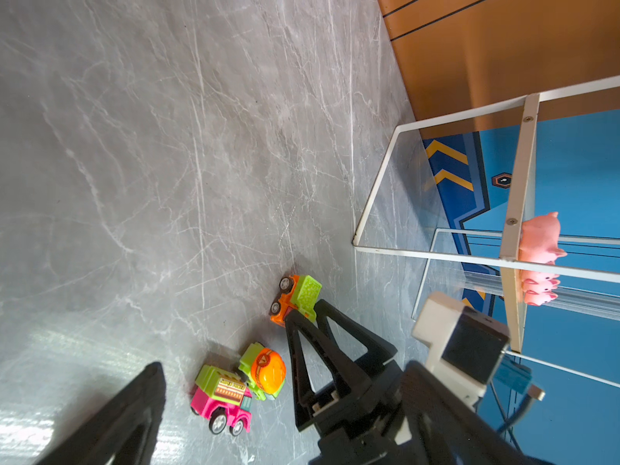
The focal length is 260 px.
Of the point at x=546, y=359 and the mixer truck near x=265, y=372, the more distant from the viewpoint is the point at x=546, y=359.
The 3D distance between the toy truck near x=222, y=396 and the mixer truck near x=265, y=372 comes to 3.4 cm.
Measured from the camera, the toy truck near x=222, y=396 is 18.4 cm away.
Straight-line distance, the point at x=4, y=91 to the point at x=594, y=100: 62.7 cm.
